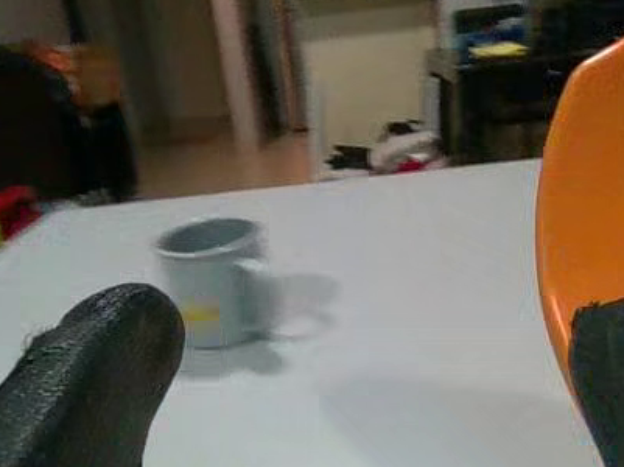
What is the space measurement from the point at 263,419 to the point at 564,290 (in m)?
0.236

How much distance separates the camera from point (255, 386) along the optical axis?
0.403 m

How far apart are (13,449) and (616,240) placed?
0.175 metres

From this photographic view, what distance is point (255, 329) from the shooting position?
0.454m

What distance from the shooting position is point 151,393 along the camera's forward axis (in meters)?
0.091

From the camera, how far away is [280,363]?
426mm

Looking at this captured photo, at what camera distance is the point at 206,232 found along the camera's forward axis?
498 mm

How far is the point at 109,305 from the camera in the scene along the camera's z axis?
0.086 meters

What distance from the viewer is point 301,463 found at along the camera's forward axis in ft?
1.073

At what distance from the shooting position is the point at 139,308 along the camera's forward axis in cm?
9.0

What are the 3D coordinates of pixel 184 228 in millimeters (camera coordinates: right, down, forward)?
(-99, -3, 494)

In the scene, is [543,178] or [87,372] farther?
[543,178]

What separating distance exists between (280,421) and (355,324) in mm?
119

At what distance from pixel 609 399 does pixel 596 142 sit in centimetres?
12.0

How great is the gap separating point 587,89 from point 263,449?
24.9cm

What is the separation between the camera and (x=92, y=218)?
0.871 m

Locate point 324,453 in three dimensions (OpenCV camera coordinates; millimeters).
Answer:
(7, 118, 331)

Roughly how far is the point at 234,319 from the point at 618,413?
37.4 centimetres

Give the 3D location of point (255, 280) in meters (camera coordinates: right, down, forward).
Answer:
(-0.038, 0.033, 0.433)
